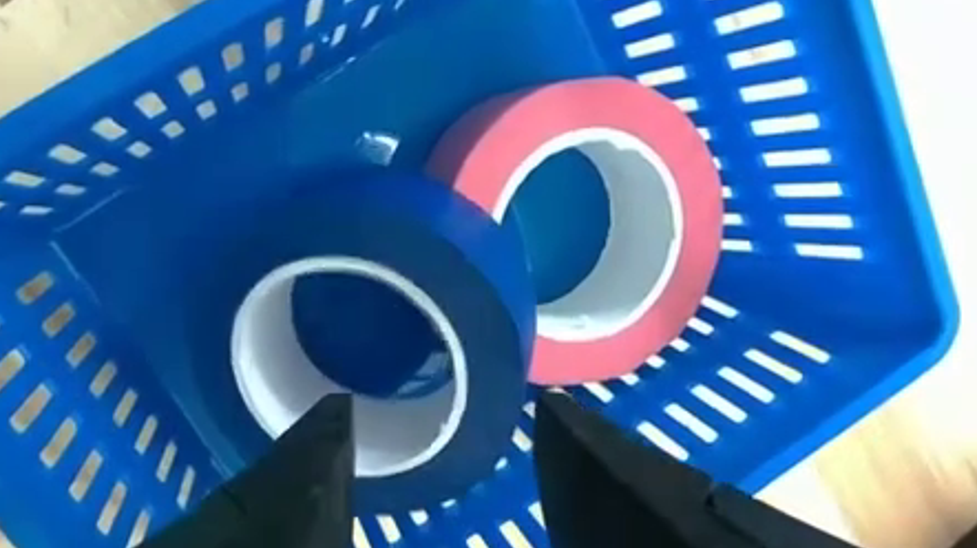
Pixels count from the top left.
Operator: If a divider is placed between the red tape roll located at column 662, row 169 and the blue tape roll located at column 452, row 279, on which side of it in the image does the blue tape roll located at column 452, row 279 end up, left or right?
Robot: left
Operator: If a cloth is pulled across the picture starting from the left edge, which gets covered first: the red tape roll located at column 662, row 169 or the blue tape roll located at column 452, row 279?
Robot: the blue tape roll
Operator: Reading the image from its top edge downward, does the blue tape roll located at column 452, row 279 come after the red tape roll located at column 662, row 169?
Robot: yes
